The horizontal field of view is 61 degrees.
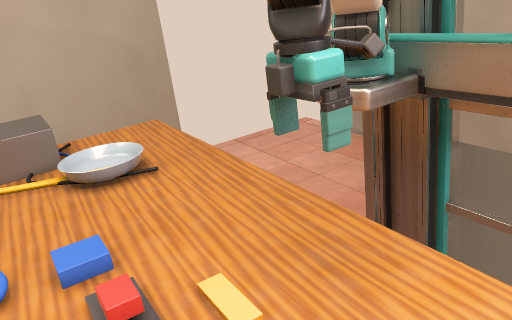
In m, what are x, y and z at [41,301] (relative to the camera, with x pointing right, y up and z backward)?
(-0.358, -0.236, -0.729)

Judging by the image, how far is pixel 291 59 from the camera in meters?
0.515

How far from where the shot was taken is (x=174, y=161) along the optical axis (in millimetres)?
1302

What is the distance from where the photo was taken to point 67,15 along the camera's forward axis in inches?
98.63

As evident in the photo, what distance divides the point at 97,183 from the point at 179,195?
29.3 centimetres

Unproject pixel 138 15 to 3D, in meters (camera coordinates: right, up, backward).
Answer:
(-0.731, 0.898, -2.713)

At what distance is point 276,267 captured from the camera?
735 mm

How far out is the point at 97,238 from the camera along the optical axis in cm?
83.7

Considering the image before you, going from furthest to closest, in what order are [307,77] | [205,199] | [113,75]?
[113,75]
[205,199]
[307,77]

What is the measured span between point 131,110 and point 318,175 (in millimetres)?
1305

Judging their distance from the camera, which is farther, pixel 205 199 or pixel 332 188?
pixel 332 188

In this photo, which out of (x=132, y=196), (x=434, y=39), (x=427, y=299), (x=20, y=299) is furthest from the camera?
(x=132, y=196)

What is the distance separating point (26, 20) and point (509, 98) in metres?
2.449

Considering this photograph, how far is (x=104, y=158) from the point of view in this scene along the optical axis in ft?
4.436

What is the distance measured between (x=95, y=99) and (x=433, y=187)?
2208 millimetres

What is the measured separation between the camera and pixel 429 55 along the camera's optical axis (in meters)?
0.912

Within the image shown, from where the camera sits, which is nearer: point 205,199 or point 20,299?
point 20,299

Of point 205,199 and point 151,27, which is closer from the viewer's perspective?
point 205,199

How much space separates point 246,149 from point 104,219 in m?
2.658

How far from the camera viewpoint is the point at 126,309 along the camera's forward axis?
61.3 cm

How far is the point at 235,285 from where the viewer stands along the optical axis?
27.69 inches

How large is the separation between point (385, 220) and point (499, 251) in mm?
367

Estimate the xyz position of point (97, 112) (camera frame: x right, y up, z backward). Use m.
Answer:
(-0.988, 0.296, -2.721)
